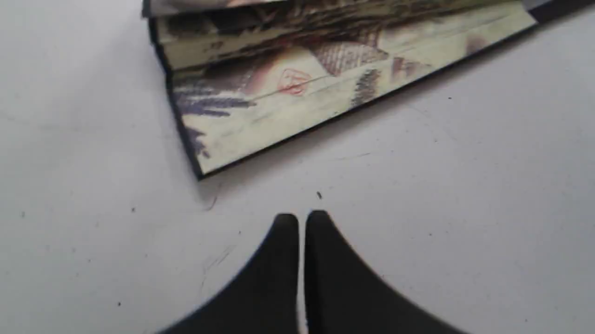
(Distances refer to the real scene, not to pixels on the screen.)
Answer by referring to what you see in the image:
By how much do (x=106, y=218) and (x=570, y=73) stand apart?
0.837ft

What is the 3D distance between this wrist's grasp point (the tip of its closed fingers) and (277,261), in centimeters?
3.5

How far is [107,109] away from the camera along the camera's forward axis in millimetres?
223

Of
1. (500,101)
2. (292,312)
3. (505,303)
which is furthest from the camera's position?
(500,101)

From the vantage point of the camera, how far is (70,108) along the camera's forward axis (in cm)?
22.3

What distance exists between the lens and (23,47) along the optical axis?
0.237 metres

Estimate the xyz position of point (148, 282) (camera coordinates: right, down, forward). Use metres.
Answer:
(-0.066, 0.064, 0.193)

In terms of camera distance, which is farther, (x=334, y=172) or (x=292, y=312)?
(x=334, y=172)

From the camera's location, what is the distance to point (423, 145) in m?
0.218

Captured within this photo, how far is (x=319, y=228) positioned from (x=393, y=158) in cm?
12.0

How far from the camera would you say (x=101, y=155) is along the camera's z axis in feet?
0.703

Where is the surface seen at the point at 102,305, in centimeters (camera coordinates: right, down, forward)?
(-8.5, 7.3, 18.9)

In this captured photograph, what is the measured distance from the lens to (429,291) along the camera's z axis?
0.630ft

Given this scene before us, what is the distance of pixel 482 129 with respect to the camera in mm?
221

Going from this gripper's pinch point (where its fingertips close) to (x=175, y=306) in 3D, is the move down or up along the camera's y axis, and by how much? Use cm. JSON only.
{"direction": "down", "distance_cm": 4.4}

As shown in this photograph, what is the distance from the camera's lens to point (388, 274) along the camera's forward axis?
195 millimetres

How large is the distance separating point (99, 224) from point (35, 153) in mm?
52

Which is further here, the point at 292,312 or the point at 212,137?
the point at 212,137

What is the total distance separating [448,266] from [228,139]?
0.403 feet

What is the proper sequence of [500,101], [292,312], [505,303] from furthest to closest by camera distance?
[500,101]
[505,303]
[292,312]

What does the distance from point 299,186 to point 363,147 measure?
0.040 metres

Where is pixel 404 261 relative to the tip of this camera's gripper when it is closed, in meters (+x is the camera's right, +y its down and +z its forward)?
(0.051, 0.026, 0.075)

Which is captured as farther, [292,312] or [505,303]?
[505,303]

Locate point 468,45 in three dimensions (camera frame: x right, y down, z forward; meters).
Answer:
(0.098, -0.054, 0.234)

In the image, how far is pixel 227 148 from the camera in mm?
216

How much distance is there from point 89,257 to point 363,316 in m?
0.171

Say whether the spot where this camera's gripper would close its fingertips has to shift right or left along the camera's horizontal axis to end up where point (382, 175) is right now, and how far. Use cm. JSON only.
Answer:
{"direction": "right", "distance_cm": 4.4}
